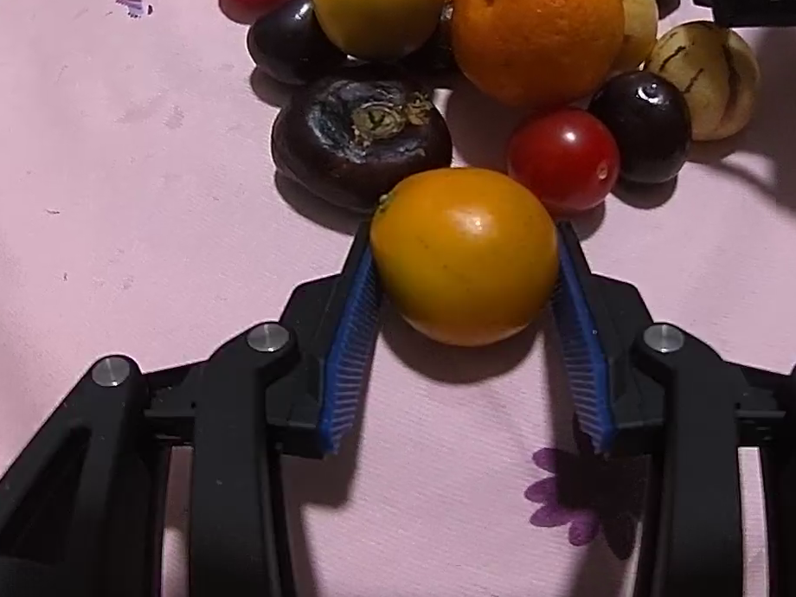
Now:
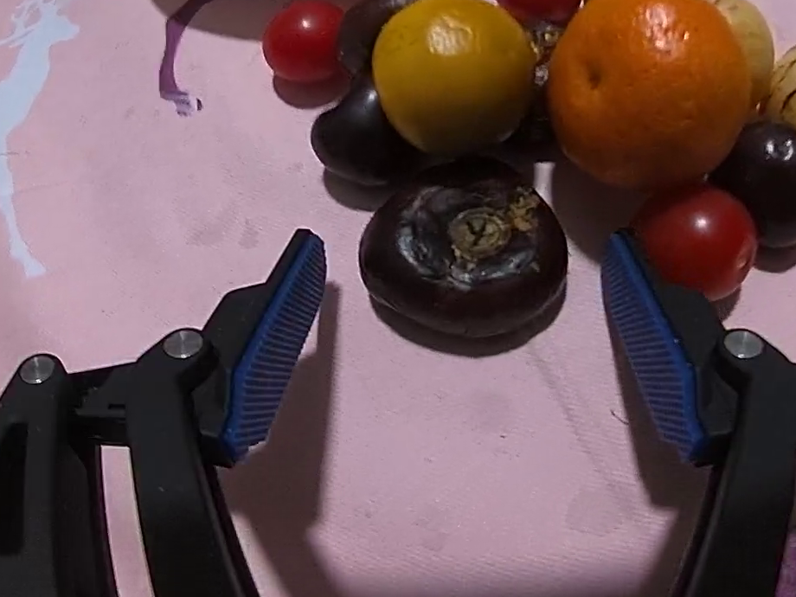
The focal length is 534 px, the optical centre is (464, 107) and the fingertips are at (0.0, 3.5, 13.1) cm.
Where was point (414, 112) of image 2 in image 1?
[340, 11]
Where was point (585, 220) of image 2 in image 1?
[472, 137]
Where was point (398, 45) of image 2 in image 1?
out of view
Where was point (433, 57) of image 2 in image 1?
out of view
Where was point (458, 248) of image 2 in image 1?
[357, 129]
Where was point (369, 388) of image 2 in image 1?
[255, 252]
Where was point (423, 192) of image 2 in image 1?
[336, 83]
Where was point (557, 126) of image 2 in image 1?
[456, 45]
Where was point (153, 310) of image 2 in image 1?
[75, 173]
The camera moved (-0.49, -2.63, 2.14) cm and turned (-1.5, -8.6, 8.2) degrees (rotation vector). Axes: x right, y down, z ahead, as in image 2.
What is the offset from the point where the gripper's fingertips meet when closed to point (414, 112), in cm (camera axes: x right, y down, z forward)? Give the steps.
Same point in image 1: (340, 11)
Lens distortion: small
Without the rotation = (340, 11) rotated by (1.5, 8.6, -8.2) degrees = (409, 12)
Shift in y = 12 - 112 = -100 px
Pixels from centre = 12 - 107 = -95 px
Depth = (focal length · move down - pixels from centre · move ahead) / shift = (534 · (-2.63) - (-95) · 2.14) / (-100) = (-1404.42 - (-203.3)) / (-100) = -1201.12 / (-100) = 12.0 cm
Right of the camera = (x - centre x) · depth / focal length = (414 - 464) · 12.0 / 534 = -1.1 cm
Down from the camera = (y - centre y) · depth / focal length = (112 - 107) · 12.0 / 534 = 0.1 cm
Offset = (right, down, depth) - fingertips = (-1.1, 0.1, 12.0) - (0.0, 3.5, 13.1) = (-1.1, -3.4, -1.1) cm
Between the fingers? no
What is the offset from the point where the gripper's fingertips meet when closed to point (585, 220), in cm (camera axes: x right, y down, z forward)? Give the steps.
Same point in image 1: (472, 137)
Lens distortion: small
Without the rotation = (472, 137) rotated by (1.5, 8.6, -8.2) degrees = (556, 116)
Shift in y = 116 - 220 = -104 px
Pixels from centre = 116 - 107 = 9 px
Depth = (focal length · move down - pixels from centre · move ahead) / shift = (534 · (-2.63) - 9 · 2.14) / (-104) = (-1404.42 - 19.26) / (-104) = -1423.68 / (-104) = 13.7 cm
Right of the camera = (x - centre x) · depth / focal length = (585 - 464) · 13.7 / 534 = 3.1 cm
Down from the camera = (y - centre y) · depth / focal length = (220 - 107) · 13.7 / 534 = 2.9 cm
Offset = (right, down, depth) - fingertips = (3.1, 2.9, 13.7) - (0.0, 3.5, 13.1) = (3.1, -0.6, 0.6) cm
Between the fingers? maybe
